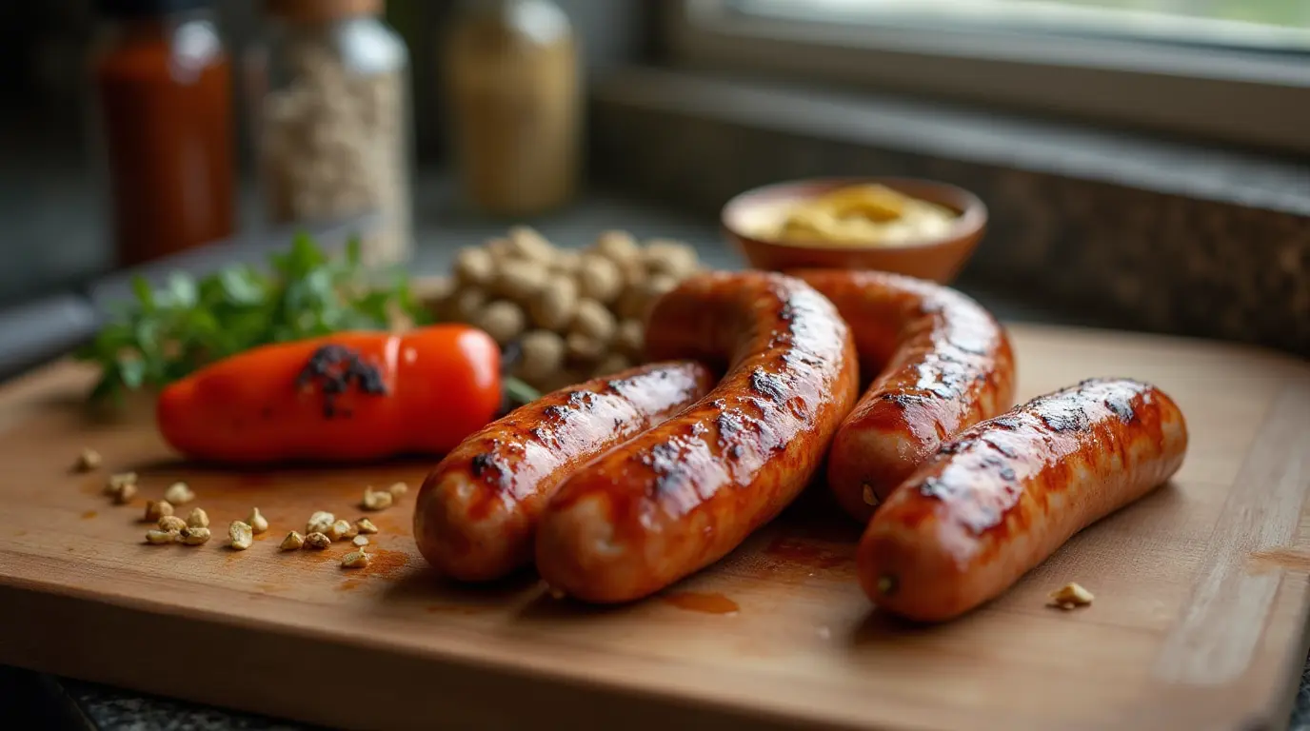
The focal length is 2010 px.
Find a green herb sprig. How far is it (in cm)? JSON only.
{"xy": [240, 315], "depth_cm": 64.0}
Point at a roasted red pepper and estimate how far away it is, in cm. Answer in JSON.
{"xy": [337, 399], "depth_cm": 57.4}
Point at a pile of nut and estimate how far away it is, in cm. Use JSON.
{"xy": [565, 300], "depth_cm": 63.4}
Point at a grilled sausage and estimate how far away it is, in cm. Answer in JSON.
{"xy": [707, 439], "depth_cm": 49.6}
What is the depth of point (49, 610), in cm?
50.5
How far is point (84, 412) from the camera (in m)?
0.623
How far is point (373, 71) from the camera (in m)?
0.770
